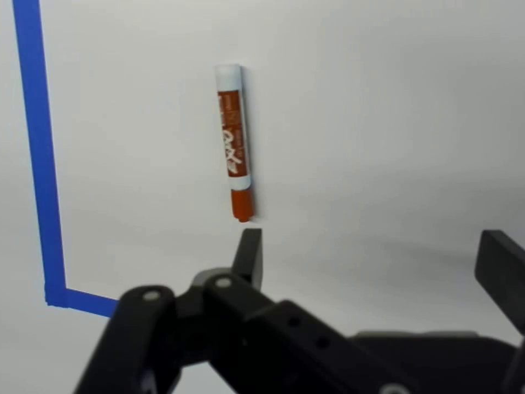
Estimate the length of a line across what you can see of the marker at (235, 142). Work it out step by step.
Actual size ≈ 12.3 cm
Opposite edges: (229, 64), (242, 222)
Size in the image = sqrt((242 - 229)^2 + (222 - 64)^2) = 159 px
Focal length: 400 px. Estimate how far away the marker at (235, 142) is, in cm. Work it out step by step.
Depth = focal length * actual size / size in the image = 400 * 12.3 / 159 = 30.9 cm
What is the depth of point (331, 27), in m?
0.27
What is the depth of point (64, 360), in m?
0.45
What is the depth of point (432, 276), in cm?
32.7
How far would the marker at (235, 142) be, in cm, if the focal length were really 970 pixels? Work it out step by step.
Depth = focal length * actual size / size in the image = 970 * 12.3 / 159 = 75.0 cm
